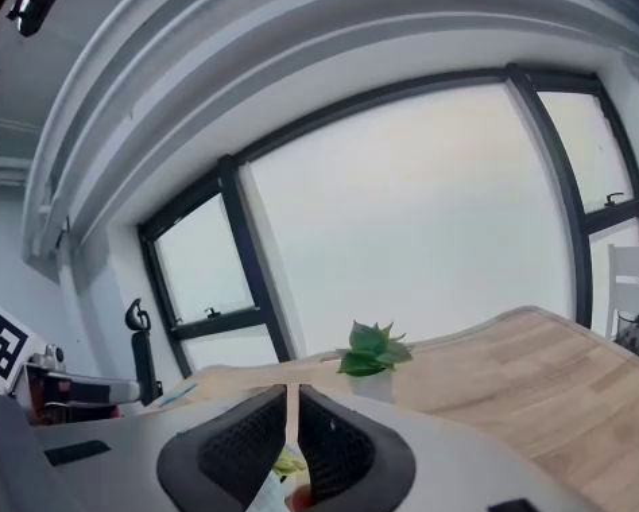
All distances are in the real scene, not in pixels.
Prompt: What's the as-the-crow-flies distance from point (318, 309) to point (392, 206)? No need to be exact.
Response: ~61 cm.

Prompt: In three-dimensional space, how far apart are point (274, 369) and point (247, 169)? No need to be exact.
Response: ~101 cm.

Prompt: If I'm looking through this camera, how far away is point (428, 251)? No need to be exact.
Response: ~90 cm.

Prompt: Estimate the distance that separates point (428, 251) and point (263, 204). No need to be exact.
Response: ~85 cm.

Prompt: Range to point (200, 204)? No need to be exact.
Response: ~110 cm.

